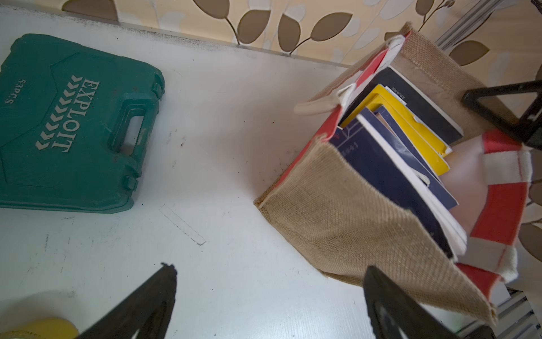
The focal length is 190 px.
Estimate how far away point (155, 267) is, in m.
0.280
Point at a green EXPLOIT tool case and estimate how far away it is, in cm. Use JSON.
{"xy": [74, 92], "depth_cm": 27.9}
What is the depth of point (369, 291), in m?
0.089
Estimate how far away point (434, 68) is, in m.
0.261
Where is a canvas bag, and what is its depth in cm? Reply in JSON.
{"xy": [347, 228], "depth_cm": 17.6}
